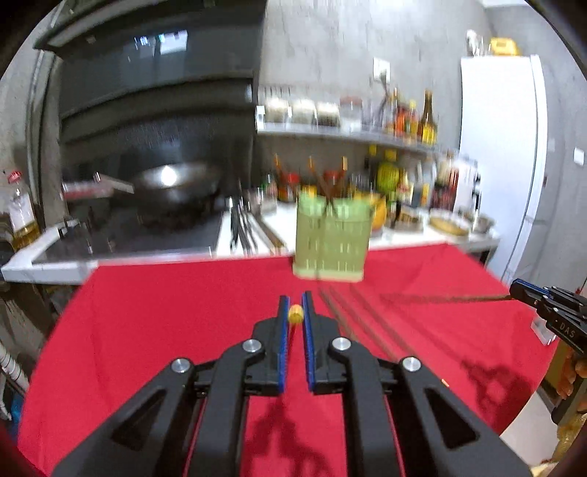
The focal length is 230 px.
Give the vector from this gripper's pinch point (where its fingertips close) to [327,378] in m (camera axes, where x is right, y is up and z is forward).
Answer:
(0.011, -0.006, -0.069)

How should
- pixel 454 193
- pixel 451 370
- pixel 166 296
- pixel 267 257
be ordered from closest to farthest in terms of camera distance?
pixel 451 370 → pixel 166 296 → pixel 267 257 → pixel 454 193

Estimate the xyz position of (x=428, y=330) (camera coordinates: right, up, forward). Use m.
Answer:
(0.217, -0.133, 0.298)

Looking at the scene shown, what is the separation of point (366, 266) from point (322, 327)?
408 mm

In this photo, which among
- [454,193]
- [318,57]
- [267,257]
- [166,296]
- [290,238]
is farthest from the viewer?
[454,193]

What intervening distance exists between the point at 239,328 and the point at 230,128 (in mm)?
707

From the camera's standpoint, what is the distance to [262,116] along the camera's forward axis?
682mm

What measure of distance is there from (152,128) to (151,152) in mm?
93

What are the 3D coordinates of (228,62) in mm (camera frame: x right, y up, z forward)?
(-221, 636, 560)

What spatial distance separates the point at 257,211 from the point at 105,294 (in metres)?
0.522

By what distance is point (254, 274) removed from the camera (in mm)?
426

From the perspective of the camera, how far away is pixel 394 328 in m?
0.310

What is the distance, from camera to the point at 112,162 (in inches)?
25.50

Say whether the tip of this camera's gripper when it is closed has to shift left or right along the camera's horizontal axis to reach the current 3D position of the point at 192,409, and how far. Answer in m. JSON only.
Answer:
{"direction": "left", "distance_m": 0.030}

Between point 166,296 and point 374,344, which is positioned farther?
point 166,296

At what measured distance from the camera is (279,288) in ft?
1.293

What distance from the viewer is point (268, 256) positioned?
48.8 cm

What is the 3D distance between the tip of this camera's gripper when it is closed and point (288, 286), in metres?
0.272

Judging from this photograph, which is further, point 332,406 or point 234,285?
point 234,285

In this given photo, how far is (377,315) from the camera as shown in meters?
0.335

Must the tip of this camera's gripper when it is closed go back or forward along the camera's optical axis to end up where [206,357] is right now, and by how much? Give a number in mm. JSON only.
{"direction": "forward", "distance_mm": 119}

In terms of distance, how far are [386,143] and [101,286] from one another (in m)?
0.981

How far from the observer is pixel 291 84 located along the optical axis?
0.691 m

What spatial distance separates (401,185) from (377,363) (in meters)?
0.995

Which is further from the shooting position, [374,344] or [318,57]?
[318,57]

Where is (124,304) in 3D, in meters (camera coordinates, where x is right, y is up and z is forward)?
(-0.297, -0.101, 0.309)

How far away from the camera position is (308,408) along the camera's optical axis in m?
0.200
